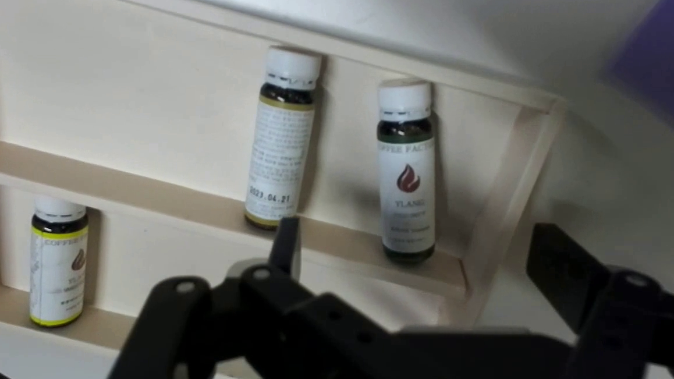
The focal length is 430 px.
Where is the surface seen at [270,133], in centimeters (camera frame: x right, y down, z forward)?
(-2.7, -2.3, 17.4)

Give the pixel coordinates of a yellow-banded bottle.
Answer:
(59, 272)

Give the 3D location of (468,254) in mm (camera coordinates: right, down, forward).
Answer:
(64, 31, 207)

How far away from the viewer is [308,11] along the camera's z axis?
0.18m

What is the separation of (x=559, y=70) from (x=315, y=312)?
0.15m

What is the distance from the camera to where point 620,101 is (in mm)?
180

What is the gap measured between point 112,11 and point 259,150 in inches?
3.43

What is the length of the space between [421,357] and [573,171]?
0.15 meters

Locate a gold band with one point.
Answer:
(286,105)

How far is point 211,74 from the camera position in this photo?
189mm

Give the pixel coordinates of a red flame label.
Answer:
(407, 186)

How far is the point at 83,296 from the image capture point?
24.3 centimetres

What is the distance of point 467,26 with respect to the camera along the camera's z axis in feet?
0.57

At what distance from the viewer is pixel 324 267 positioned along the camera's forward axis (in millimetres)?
223

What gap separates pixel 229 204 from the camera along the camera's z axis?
0.21m

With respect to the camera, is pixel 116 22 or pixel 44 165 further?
pixel 44 165

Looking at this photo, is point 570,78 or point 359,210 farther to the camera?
point 359,210

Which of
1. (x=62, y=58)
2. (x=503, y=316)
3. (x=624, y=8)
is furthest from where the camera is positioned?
(x=503, y=316)

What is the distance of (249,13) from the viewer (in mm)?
180

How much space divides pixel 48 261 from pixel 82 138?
2.48 inches
